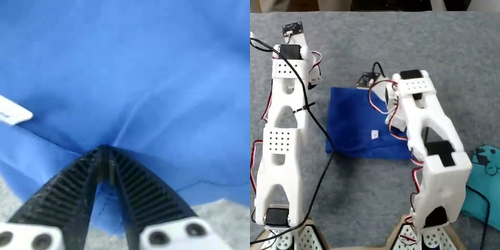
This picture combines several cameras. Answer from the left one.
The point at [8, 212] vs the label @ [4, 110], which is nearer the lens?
the label @ [4, 110]
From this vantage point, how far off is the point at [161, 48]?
0.112m
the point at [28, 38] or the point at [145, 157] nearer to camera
the point at [28, 38]
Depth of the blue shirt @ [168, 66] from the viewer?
0.116m
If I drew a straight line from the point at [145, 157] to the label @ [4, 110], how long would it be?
0.080m
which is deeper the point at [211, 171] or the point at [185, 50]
the point at [211, 171]
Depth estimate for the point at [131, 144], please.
0.132m
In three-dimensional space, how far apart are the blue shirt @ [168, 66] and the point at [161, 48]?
0.009m
